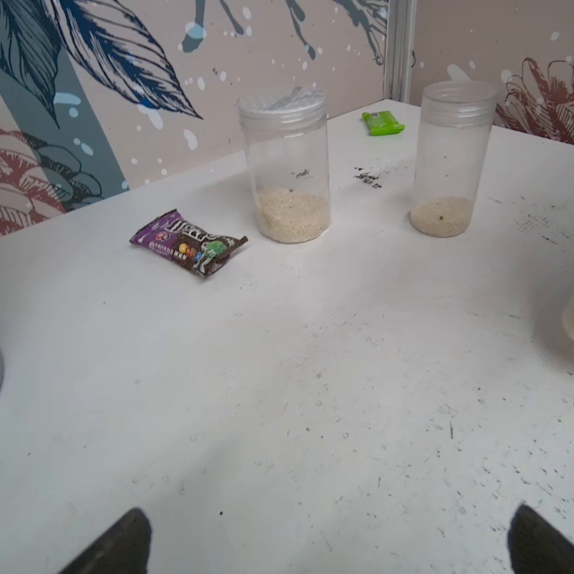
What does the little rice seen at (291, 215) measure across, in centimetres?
5.0 centimetres
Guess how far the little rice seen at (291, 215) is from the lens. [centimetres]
36.9 centimetres
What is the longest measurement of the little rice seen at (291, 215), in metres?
0.076 metres
